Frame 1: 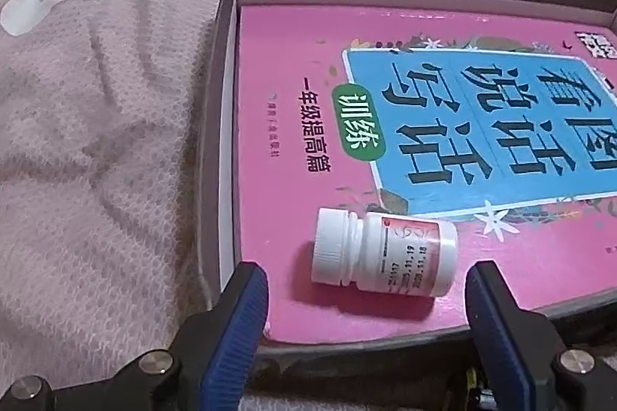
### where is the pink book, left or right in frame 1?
Right

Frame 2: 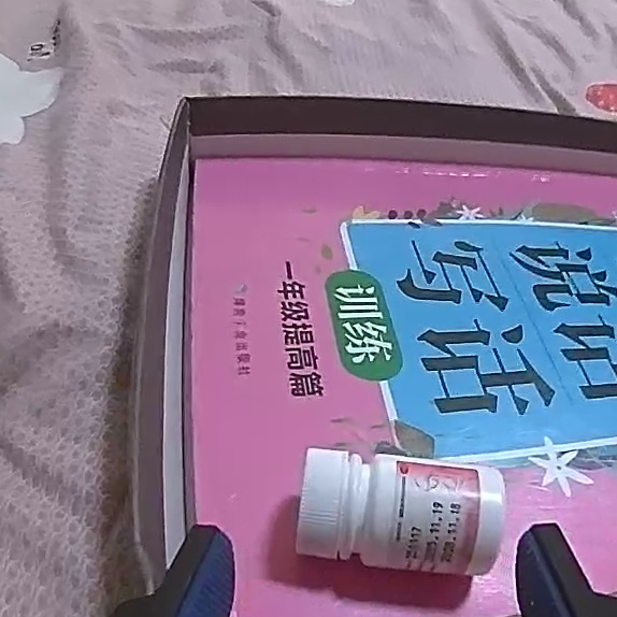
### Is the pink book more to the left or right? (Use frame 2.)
Right

